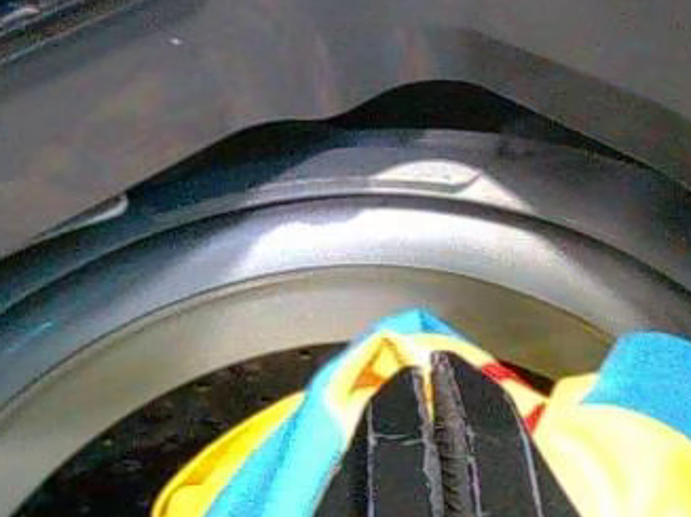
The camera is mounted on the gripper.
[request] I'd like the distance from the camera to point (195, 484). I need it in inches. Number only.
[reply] 16.1
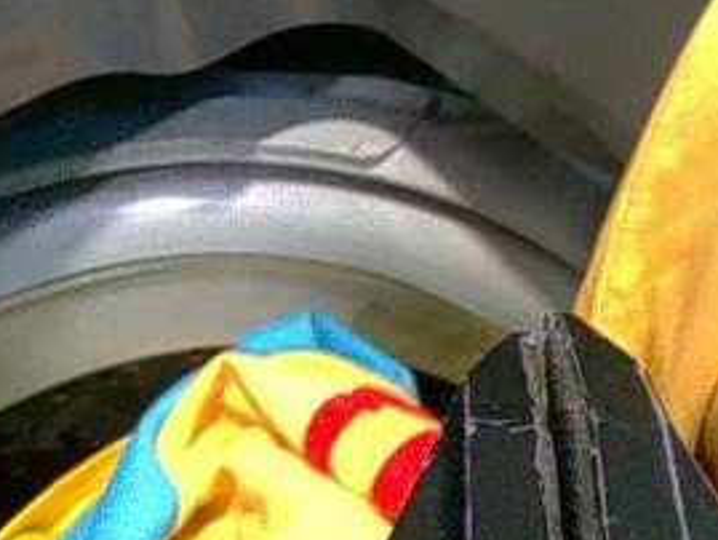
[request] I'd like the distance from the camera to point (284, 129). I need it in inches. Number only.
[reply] 13.9
